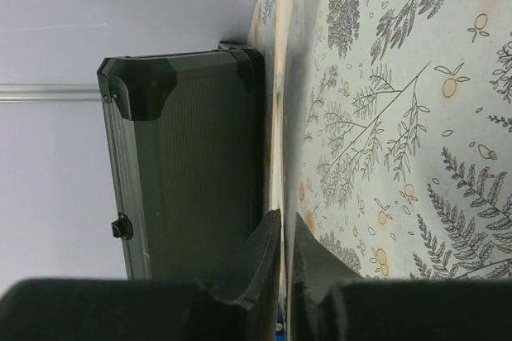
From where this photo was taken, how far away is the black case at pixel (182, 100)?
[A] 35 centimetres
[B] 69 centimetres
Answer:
[A]
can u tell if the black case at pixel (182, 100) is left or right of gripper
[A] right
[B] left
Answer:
[B]
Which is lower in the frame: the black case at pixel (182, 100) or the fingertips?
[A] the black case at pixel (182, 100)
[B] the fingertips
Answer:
[B]
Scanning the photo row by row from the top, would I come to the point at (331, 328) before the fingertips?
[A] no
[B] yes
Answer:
[A]
